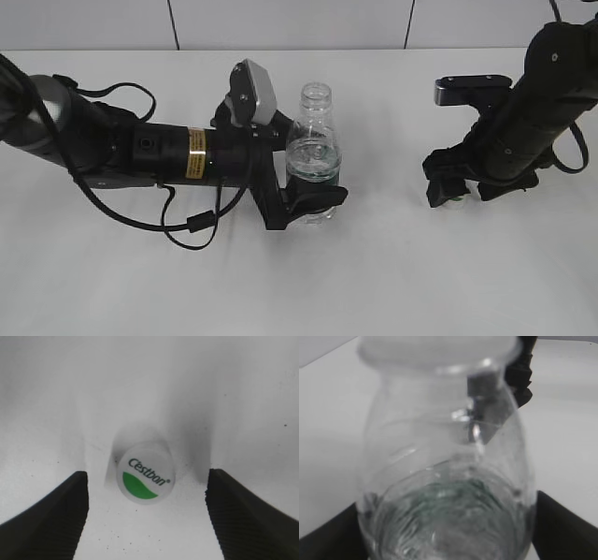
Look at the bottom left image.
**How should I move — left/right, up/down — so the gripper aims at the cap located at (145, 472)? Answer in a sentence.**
Aligning the claw with the cap located at (145, 472) in the gripper's frame takes 0.1 cm left and 1.3 cm up.

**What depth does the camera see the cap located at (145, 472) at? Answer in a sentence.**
The cap located at (145, 472) is at a depth of 11.1 cm.

